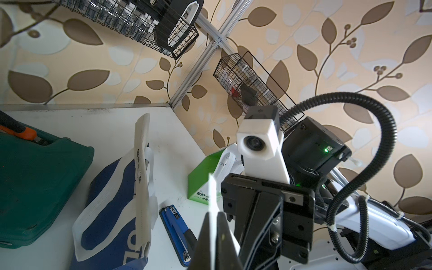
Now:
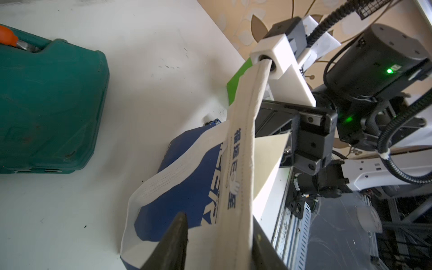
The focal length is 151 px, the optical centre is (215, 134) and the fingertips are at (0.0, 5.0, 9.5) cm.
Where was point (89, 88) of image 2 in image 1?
[71, 173]
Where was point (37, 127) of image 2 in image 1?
[16, 201]
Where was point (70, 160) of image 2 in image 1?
[28, 233]
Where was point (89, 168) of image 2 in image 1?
[35, 245]
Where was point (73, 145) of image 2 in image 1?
[38, 219]
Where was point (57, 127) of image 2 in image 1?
[32, 202]
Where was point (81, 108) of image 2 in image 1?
[58, 188]
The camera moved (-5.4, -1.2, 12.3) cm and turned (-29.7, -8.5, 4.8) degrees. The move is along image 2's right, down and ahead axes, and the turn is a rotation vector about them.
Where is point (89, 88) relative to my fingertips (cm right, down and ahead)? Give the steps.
Match in image 1: (71, 173)
Lens distortion: small, but non-square pixels can throw off triangulation
Estimated depth ≈ 23.0 cm
Right of the camera ≈ -19.3 cm
Down from the camera ≈ -6.5 cm
Offset = (right, down, depth) - fingertips = (-19.3, -6.5, 23.0) - (0.0, 5.0, 9.5) = (-19.3, -11.5, 13.5) cm
Is that point where the fingertips would close? no
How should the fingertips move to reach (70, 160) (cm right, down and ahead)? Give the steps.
Match in image 1: (28, 233)
Lens distortion: small, but non-square pixels can throw off triangulation
Estimated depth ≈ 19.5 cm
Right of the camera ≈ -18.8 cm
Down from the camera ≈ 3.1 cm
Offset = (right, down, depth) - fingertips = (-18.8, 3.1, 19.5) - (0.0, 5.0, 9.5) = (-18.8, -1.9, 10.0) cm
Is that point where the fingertips would close? no
